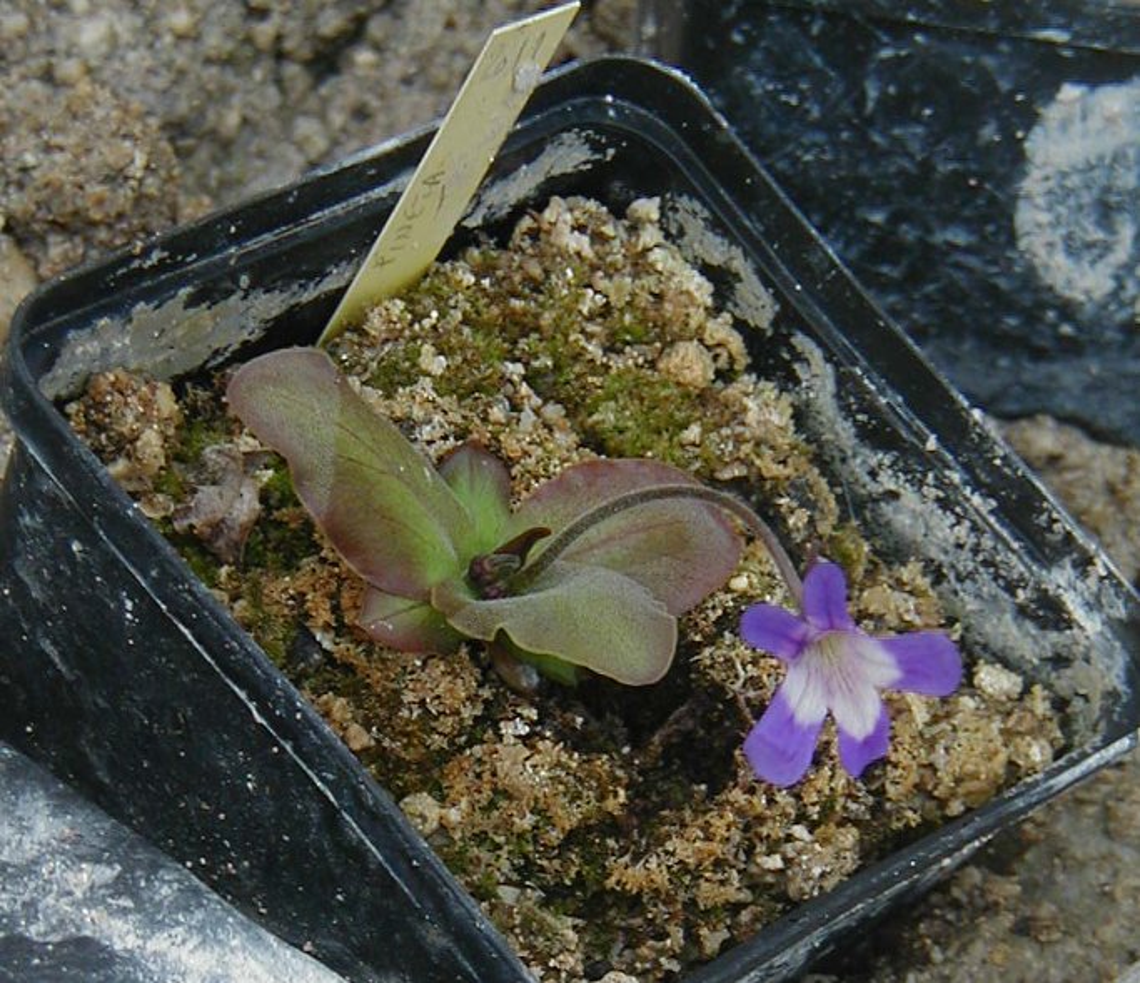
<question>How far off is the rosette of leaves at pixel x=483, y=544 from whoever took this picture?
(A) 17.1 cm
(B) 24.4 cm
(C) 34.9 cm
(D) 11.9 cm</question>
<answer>B</answer>
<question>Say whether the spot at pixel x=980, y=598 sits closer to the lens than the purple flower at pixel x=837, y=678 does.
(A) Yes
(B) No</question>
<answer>B</answer>
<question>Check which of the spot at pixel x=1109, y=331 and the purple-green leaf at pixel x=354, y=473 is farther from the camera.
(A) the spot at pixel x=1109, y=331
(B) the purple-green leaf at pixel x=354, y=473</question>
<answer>A</answer>
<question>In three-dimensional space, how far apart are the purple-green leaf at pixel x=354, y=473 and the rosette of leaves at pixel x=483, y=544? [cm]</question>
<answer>1.5 cm</answer>
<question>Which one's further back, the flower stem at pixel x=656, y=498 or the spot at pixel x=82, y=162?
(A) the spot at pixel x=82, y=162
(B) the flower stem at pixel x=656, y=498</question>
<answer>A</answer>
